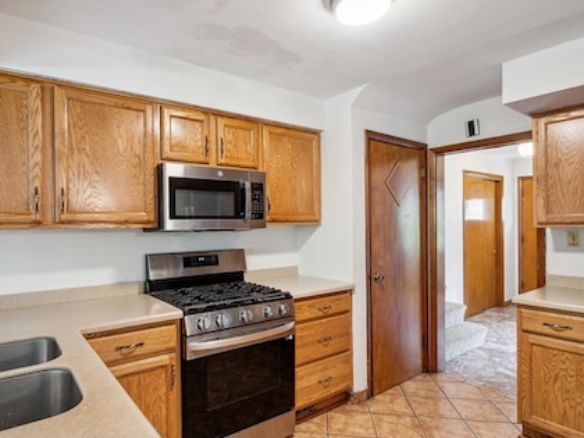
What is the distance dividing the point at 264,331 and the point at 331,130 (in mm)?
1687

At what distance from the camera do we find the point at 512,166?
6.12 m

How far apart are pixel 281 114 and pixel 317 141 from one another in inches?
16.7

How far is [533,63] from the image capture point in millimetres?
2396

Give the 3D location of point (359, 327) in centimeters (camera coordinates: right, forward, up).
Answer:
(50, 288, -84)

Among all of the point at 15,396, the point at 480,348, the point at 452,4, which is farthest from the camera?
the point at 480,348

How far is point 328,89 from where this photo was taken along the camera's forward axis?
9.26 ft

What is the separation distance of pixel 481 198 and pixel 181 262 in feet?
15.4

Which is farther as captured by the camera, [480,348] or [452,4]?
[480,348]

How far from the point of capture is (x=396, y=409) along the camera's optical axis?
109 inches

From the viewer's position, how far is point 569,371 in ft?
7.26

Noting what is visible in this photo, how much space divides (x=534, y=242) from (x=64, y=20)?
6702 millimetres

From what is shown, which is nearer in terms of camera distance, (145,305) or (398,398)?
(145,305)

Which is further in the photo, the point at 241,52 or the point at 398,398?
the point at 398,398

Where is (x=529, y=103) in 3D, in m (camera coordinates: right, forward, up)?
(1.43, 2.47, 0.70)

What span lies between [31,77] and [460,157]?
191 inches

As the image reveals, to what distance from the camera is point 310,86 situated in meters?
2.75

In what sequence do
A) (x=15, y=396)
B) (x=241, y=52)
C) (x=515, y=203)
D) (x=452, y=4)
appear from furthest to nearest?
(x=515, y=203), (x=241, y=52), (x=452, y=4), (x=15, y=396)

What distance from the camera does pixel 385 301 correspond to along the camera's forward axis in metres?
3.09

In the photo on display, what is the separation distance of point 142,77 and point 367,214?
186 cm

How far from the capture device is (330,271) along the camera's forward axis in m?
2.98

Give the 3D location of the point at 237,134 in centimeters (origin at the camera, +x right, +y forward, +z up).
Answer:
(-39, 252, 57)

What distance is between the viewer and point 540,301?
7.71ft
